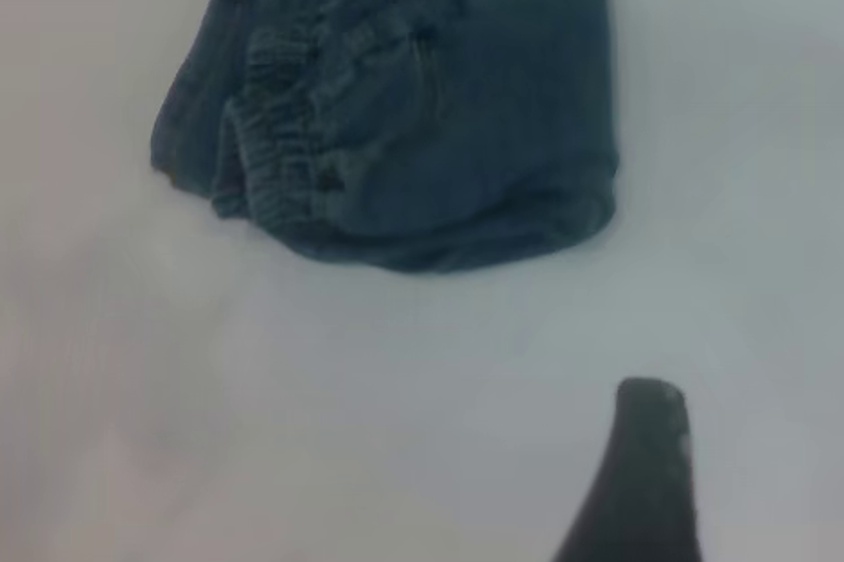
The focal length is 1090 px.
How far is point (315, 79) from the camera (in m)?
0.666
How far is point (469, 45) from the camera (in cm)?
65.9
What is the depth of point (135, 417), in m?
0.635
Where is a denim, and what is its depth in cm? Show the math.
Location: (397, 106)
Opposite edges: (156, 124), (610, 88)
Size in the image = sqrt((610 - 156)^2 + (124 - 88)^2) = 455 px
Physical size: about 28.5 cm
Depth = focal length * physical size / size in the image = 1090 * 28.5 / 455 = 68.3 cm
